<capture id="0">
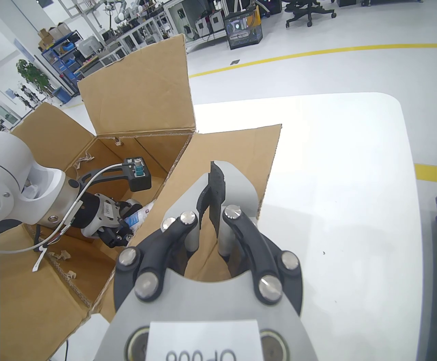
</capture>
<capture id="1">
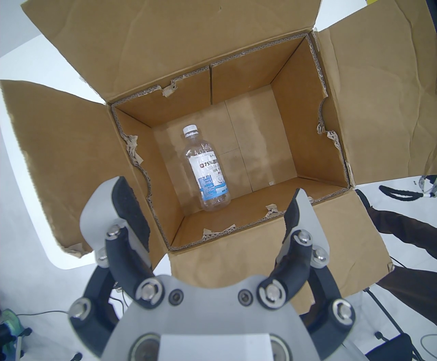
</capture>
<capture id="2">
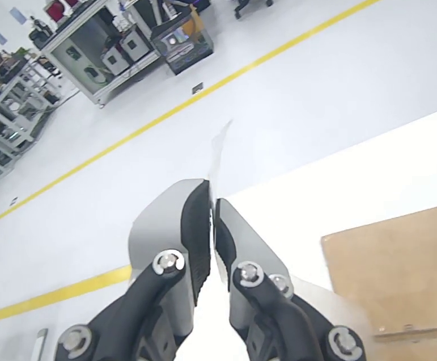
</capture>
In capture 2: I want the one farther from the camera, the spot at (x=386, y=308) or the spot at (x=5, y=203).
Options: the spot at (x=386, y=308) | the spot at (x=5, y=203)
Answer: the spot at (x=5, y=203)
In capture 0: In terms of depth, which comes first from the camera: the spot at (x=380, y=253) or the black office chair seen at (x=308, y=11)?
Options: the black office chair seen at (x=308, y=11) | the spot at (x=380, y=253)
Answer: the spot at (x=380, y=253)
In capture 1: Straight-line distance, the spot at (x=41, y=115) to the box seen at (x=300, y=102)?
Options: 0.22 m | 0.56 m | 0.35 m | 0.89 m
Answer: 0.35 m
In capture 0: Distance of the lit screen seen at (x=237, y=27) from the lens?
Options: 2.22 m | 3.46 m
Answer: 2.22 m
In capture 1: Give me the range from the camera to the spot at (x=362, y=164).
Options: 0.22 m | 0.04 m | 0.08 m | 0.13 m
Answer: 0.22 m
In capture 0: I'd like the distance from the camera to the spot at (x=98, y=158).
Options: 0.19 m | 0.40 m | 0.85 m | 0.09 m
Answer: 0.40 m
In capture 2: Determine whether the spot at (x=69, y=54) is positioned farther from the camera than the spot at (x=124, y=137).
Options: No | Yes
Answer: Yes
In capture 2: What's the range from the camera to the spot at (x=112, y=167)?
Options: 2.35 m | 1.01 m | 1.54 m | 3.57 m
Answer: 2.35 m
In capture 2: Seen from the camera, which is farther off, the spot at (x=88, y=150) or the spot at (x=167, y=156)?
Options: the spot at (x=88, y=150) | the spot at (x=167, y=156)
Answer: the spot at (x=88, y=150)
